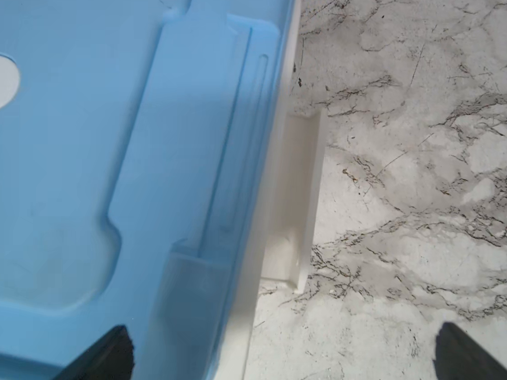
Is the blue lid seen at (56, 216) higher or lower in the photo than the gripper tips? higher
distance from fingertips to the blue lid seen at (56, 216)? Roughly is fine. 4 inches
